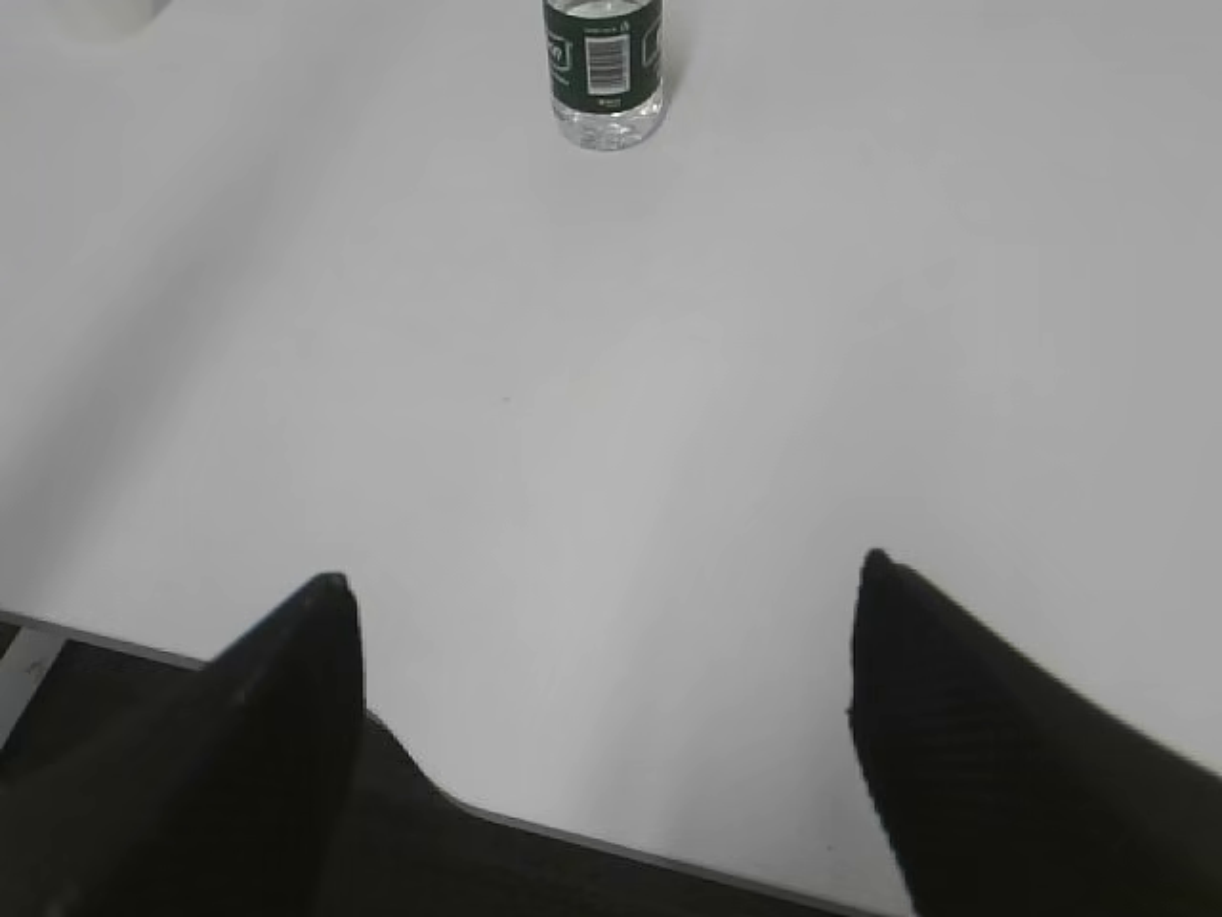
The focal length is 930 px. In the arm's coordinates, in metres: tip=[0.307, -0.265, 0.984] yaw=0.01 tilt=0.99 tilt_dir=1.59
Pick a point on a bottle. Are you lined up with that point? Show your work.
Bottle: at (604, 42)
Spot straight below the gripper: (612, 853)
Gap right in the picture ~ 0.003 m
Gap up in the picture ~ 0.333 m
Picture right, in the arm's axes = (cos(yaw), sin(yaw)) = (cos(0.01), sin(0.01)) = (1.000, 0.010)
Picture up, in the arm's axes = (-sin(yaw), cos(yaw)) = (-0.010, 1.000)
Move = gap right * picture right + gap up * picture up = 0.003 * (1.000, 0.010) + 0.333 * (-0.010, 1.000) = (0.000, 0.333) m
New position = tip + move = (0.307, -0.265) + (0.000, 0.333) = (0.307, 0.068) m
Distance to move = sqrt(0.000**2 + 0.333**2) = 0.333 m
Lined up (within 0.02 m)? 0.333 >= 0.02, so no
